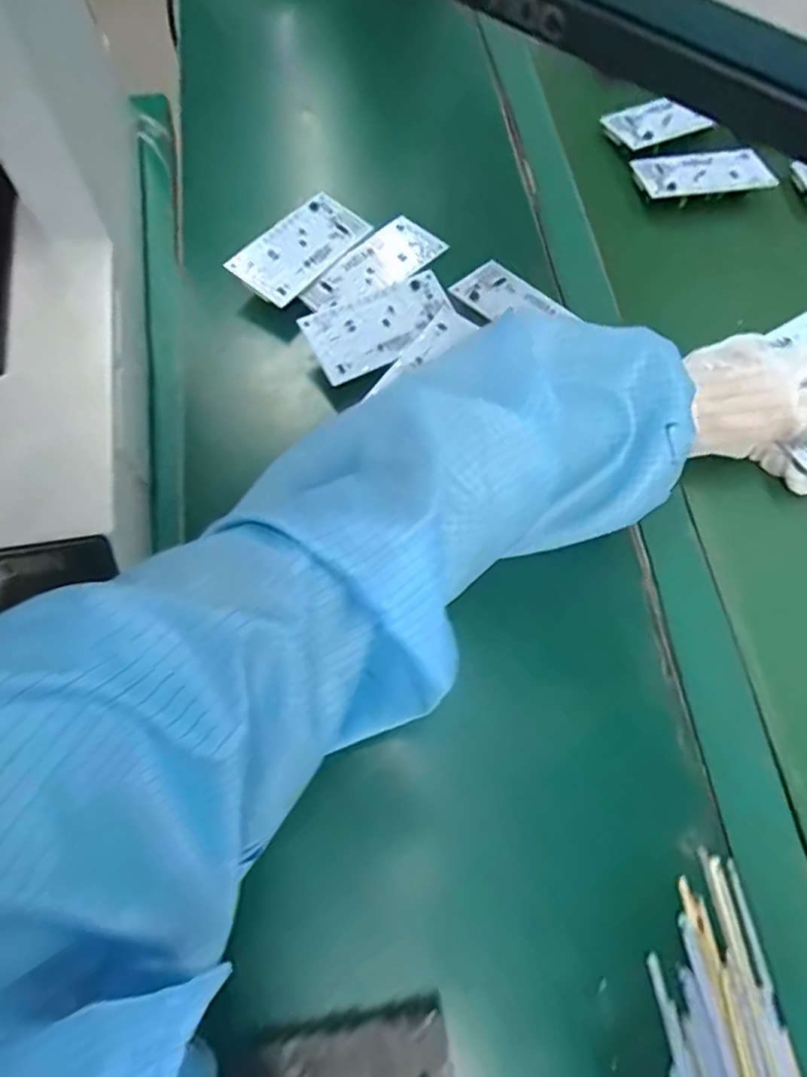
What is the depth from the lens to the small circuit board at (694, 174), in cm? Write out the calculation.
Edges: (634, 181), (769, 168)
Physical span across the view ≈ 11.9 cm
Span in the image = √((769 - 634)² + (181 - 168)²) = 136 px
Focal length ≈ 600 px
Depth = focal length · physical span / span in the image = 600 · 11.9 / 136 = 52.5 cm
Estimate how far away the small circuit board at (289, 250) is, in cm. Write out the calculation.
Edges: (250, 289), (348, 209)
Physical span across the view ≈ 10.0 cm
Span in the image = √((348 - 250)² + (289 - 209)²) = 127 px
Depth = focal length · physical span / span in the image = 600 · 10.0 / 127 = 47.2 cm
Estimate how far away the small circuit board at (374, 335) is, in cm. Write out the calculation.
Edges: (314, 356), (449, 298)
Physical span across the view ≈ 10.9 cm
Span in the image = √((449 - 314)² + (356 - 298)²) = 147 px
Depth = focal length · physical span / span in the image = 600 · 10.9 / 147 = 44.5 cm
